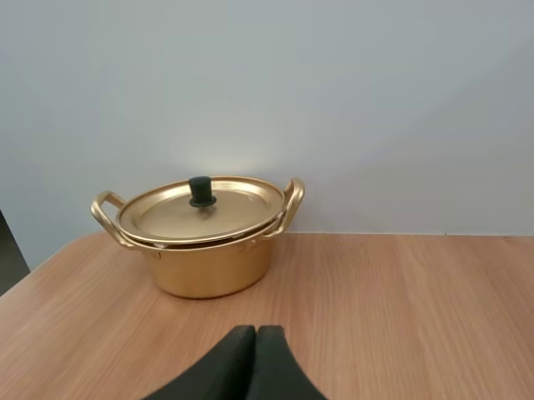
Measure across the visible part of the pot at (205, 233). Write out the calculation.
Real size: about 12.0 cm
Edge pixels: (198, 177), (198, 298)
Size in the image = 298 - 177 = 121 px
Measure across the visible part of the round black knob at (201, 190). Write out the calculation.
Real size: about 3.0 cm
Edge pixels: (201, 176), (203, 205)
Size in the image = sqrt((203 - 201)^2 + (205 - 176)^2) = 29 px
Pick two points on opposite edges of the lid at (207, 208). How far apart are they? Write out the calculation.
Real size: about 16.5 cm
Edge pixels: (118, 223), (283, 196)
Size in the image = sqrt((283 - 118)^2 + (223 - 196)^2) = 167 px
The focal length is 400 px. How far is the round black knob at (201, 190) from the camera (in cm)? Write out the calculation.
Depth = focal length * real size / size in the image = 400 * 3.0 / 29 = 41.4 cm
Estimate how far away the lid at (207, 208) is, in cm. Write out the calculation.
Depth = focal length * real size / size in the image = 400 * 16.5 / 167 = 39.5 cm
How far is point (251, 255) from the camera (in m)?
0.384
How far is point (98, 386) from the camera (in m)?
0.296
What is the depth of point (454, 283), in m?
0.399
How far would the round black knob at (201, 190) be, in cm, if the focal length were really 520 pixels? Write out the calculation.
Depth = focal length * real size / size in the image = 520 * 3.0 / 29 = 53.8 cm
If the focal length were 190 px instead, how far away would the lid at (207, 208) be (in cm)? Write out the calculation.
Depth = focal length * real size / size in the image = 190 * 16.5 / 167 = 18.8 cm
